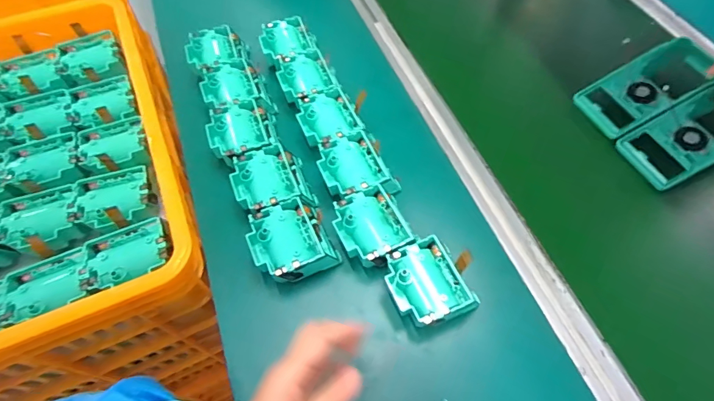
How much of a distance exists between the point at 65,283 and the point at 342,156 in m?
0.302

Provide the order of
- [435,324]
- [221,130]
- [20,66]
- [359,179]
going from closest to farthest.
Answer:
[435,324] → [359,179] → [221,130] → [20,66]

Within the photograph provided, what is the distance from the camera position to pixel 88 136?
1.625ft

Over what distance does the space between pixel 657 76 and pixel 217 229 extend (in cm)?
63.3

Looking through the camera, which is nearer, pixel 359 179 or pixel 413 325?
pixel 413 325

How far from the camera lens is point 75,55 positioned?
1.882 feet

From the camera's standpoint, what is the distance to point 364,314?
39.6cm

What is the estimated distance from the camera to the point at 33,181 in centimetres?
46.5

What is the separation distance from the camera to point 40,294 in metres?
0.396

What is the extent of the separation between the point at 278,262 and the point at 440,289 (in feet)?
0.513

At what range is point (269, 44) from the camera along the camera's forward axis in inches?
22.26

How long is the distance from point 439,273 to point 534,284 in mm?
108

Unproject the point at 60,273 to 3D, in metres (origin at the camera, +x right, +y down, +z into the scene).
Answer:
(-0.293, 0.073, 0.406)

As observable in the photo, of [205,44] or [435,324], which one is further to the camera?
[205,44]

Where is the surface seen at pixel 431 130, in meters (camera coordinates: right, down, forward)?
(0.097, -0.091, 0.521)

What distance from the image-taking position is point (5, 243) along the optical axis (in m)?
0.428

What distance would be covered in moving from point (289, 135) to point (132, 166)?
0.615ft

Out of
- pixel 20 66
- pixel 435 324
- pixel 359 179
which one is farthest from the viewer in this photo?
pixel 20 66

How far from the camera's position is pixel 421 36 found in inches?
35.30

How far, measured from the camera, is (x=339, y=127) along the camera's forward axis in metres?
0.473

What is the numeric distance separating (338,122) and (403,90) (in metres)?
0.130

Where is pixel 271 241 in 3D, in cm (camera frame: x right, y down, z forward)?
(-8.5, 4.1, 40.7)

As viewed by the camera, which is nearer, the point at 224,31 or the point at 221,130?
the point at 221,130
